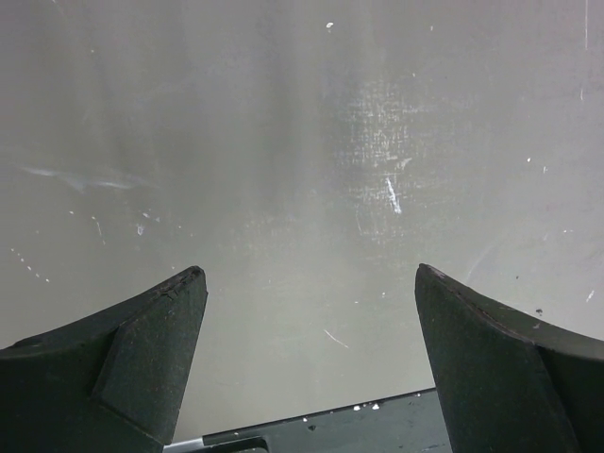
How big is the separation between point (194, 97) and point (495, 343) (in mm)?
195

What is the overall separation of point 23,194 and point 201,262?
0.109m

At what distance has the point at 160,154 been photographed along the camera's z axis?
0.714 feet

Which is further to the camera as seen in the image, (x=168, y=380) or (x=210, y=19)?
(x=210, y=19)

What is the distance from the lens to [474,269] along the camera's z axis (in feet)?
0.939

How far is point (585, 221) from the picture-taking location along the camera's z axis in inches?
11.43

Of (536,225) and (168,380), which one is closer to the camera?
(168,380)

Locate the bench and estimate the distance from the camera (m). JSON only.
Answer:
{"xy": [302, 142], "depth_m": 0.231}

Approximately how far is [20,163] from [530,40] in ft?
1.047

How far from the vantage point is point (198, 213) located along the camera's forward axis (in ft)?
0.766

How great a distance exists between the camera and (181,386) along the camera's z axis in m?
0.123

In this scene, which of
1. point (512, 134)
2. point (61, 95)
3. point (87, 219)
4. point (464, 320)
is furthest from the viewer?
point (512, 134)

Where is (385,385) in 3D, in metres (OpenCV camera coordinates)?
(0.066, 0.134, 0.309)

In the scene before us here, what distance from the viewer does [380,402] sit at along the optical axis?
0.314m

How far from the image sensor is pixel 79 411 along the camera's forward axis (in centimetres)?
6.9

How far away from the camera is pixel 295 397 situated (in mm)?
296

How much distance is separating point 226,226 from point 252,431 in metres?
0.178

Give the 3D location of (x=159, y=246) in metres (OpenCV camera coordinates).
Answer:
(-0.095, 0.013, 0.236)
